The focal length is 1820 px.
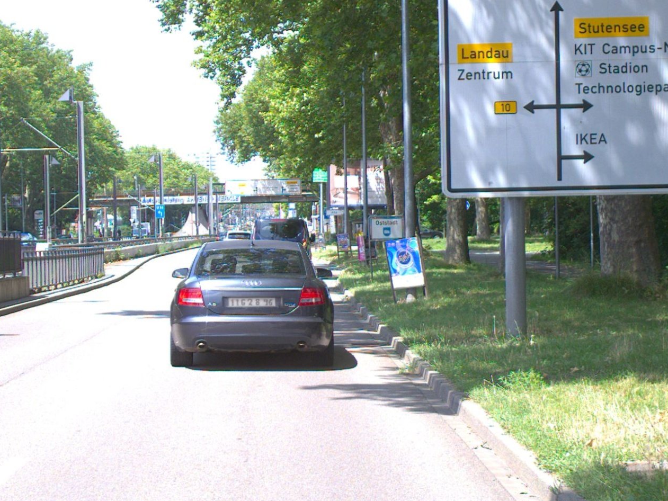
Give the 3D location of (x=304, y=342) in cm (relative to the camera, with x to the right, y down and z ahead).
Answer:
(-31, 97, 1918)

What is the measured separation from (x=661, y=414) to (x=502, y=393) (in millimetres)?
2464

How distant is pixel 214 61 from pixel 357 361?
52187 millimetres

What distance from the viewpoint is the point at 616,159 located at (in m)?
21.9

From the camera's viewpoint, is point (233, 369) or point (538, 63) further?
point (538, 63)

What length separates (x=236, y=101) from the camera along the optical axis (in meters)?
72.6

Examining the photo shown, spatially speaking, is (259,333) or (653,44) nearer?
(259,333)

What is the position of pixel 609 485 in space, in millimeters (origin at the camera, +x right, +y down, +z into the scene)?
(1474, 1248, 9737)

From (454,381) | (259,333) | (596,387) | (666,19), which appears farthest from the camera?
(666,19)

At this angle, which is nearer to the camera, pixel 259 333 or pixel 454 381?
pixel 454 381

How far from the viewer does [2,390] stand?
17548 mm

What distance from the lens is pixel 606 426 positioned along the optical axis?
41.4 ft

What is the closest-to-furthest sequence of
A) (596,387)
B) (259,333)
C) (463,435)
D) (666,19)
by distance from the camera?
1. (463,435)
2. (596,387)
3. (259,333)
4. (666,19)

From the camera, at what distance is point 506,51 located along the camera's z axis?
72.0 feet

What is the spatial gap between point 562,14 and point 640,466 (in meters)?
12.2

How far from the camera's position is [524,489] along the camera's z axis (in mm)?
11020

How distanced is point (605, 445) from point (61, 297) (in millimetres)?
28121

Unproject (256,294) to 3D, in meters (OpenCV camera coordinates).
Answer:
(-0.81, 0.46, 19.04)

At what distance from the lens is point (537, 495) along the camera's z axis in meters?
10.8

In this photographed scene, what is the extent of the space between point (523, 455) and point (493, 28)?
1084 centimetres

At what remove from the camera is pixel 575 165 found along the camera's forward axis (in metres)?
21.9

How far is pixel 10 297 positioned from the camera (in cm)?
3465

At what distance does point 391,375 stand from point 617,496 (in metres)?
10.3
